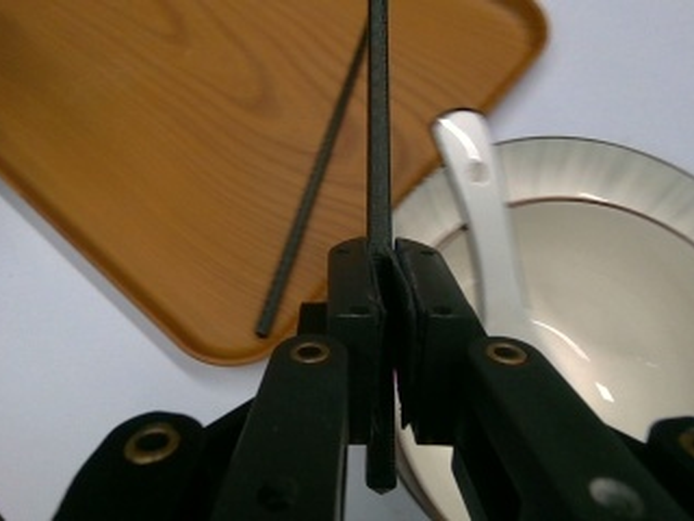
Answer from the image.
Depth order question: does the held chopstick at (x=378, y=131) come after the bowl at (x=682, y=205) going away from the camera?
no

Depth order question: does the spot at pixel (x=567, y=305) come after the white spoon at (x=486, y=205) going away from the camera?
yes

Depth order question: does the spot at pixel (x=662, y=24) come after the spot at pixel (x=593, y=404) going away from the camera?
yes

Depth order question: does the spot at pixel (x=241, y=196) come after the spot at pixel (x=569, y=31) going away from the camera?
no

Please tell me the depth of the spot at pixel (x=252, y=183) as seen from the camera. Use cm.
23.7 cm

